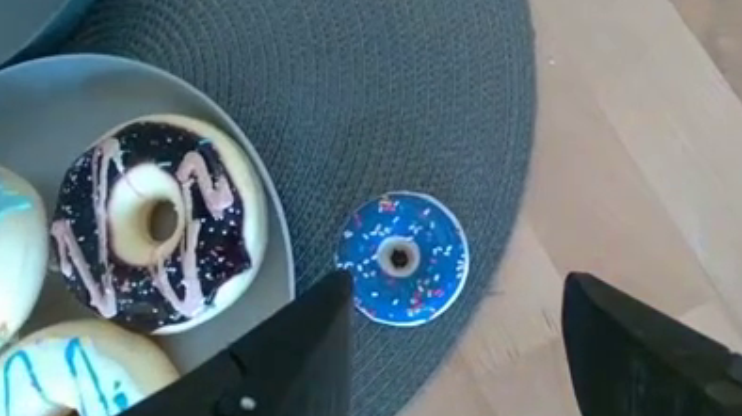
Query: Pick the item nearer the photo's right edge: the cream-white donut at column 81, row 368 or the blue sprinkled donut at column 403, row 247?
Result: the blue sprinkled donut
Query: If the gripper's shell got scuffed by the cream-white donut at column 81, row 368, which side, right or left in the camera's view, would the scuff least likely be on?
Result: right
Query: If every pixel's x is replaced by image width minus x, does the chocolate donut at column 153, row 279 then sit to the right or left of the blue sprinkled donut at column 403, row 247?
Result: right
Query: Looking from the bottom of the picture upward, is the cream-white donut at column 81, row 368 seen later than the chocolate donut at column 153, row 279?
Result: no
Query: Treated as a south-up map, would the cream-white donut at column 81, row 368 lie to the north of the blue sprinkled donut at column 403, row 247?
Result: yes
